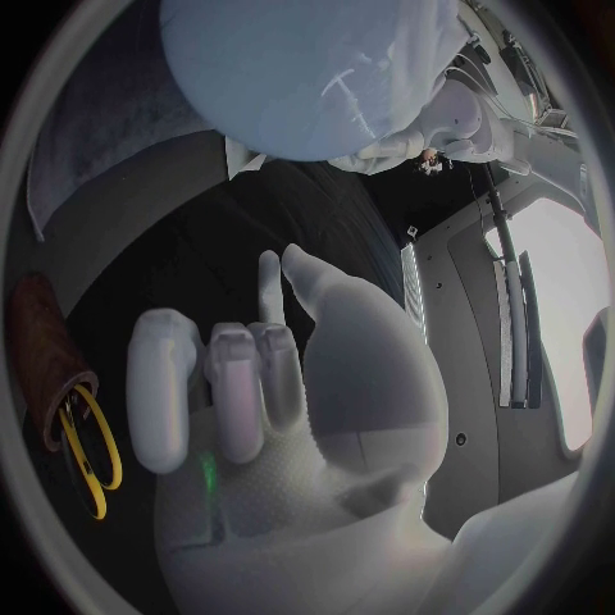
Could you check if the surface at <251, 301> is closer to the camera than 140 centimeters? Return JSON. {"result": true}
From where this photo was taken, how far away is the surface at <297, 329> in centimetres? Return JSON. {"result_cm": 73.7}
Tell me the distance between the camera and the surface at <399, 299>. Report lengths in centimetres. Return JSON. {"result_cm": 180.4}
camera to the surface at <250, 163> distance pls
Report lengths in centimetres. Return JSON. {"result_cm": 34.1}
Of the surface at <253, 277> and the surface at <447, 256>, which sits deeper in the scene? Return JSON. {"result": "surface at <447, 256>"}
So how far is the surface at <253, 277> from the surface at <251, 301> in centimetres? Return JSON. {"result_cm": 7.5}
